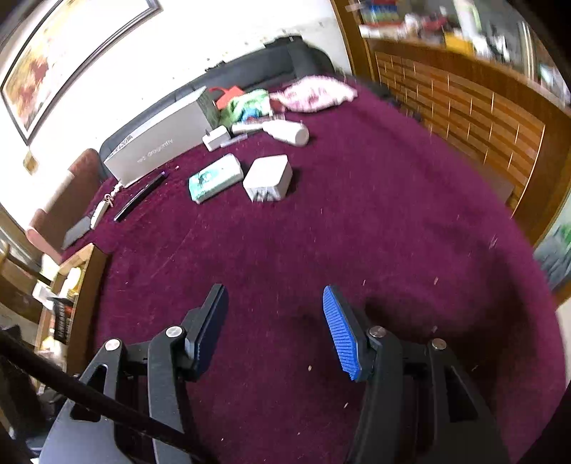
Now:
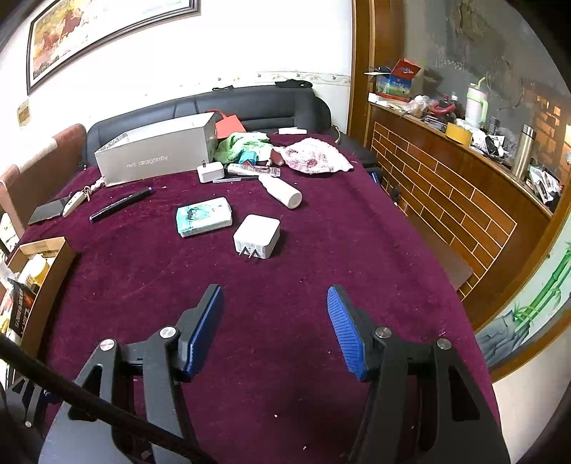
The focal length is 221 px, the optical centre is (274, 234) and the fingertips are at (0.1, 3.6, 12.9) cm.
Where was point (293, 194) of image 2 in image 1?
[298, 130]
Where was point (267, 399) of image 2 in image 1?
[292, 352]
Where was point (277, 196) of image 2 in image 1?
[284, 138]
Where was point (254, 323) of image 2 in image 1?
[274, 270]
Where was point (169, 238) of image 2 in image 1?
[187, 209]
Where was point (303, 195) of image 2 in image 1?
[310, 131]
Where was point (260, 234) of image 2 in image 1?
[268, 174]
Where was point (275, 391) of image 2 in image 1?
[300, 342]
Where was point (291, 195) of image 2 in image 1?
[296, 131]
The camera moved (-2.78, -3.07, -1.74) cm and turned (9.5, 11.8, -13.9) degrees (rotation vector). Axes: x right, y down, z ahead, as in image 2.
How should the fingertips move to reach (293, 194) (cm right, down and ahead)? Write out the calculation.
Same point in image 1: (298, 130)
Lens distortion: too large to triangulate
Estimated depth: about 31.3 cm
Right of the camera: about 2.8 cm
Down from the camera: about -5.8 cm
Offset = (right, down, depth) - fingertips = (2.8, -5.8, 31.3) - (0.1, 3.6, 12.9) = (2.7, -9.4, 18.4) cm
Between the fingers? no
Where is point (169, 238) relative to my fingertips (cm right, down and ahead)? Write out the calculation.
Same point in image 1: (187, 209)
Lens distortion: too large to triangulate
Estimated depth: about 28.4 cm
Right of the camera: about -14.7 cm
Down from the camera: about 0.5 cm
Offset = (right, down, depth) - fingertips = (-14.7, 0.5, 28.4) - (0.1, 3.6, 12.9) = (-14.8, -3.1, 15.5) cm
Between the fingers? no
